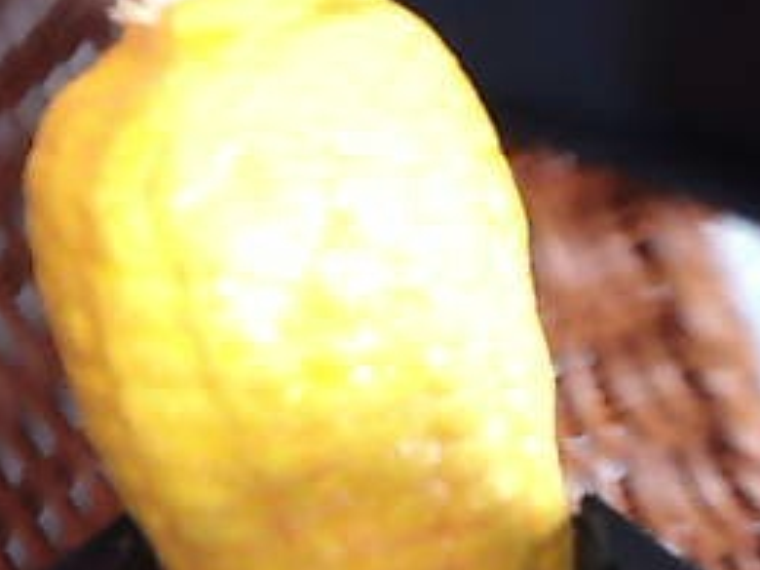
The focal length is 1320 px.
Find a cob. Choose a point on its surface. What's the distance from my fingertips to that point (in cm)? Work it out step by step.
Where the fingertips would meet: at (369, 542), depth ≈ 13.3 cm
Cob: at (317, 451), depth ≈ 14.6 cm
Ahead = object depth - fingertip depth = 14.6 - 13.3 = 1.3 cm
Right of the fingertips ≈ -0.6 cm
Down from the fingertips ≈ -0.7 cm
Total distance = √(ahead² + right² + down²) = √(1.3² + (-0.6)² + (-0.7)²) = 1.6 cm
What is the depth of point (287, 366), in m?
0.141
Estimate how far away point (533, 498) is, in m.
0.160
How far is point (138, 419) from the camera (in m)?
0.146
